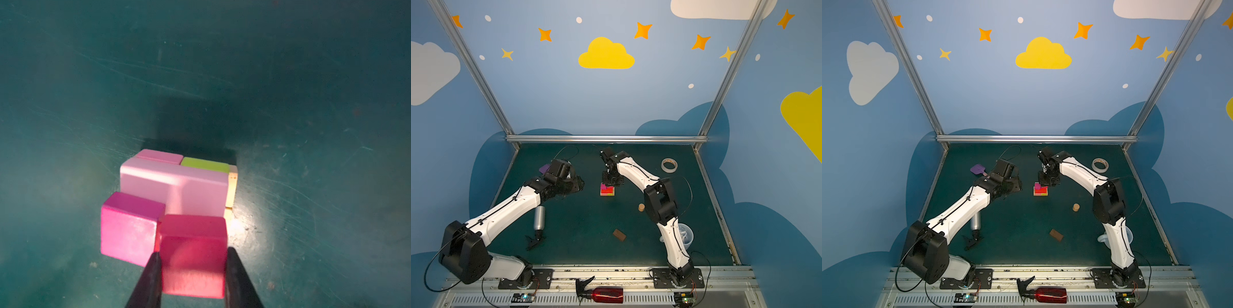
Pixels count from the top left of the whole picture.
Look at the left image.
- Approach-axis distance from fingertips to the magenta square seen at (130, 228), please. A rough figure will do.
- 1cm.
- Need to align with the magenta square seen at (130, 228): what's my horizontal and vertical correction? A rough figure will do.
- Left by 3cm / up by 1cm.
- What movement along the gripper's own three axes takes its tips to the red square block seen at (193, 260)? A rough figure will do.
- Right by 0cm / up by 1cm / back by 1cm.
